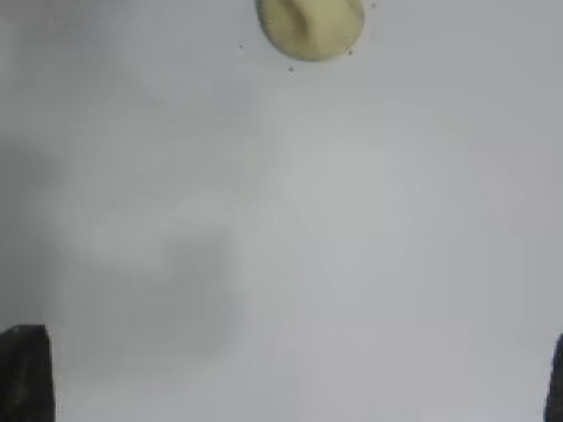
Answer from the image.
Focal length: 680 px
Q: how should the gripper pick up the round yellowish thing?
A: gently, by its sides
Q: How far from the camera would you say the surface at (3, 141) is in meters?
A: 0.393m
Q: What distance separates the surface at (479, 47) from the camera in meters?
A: 0.397m
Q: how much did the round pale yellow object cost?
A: i can't tell its price from the photo.
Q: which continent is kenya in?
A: kenya is in africa.
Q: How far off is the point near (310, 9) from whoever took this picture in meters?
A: 0.380m
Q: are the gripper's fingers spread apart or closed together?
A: they're spread wide apart.
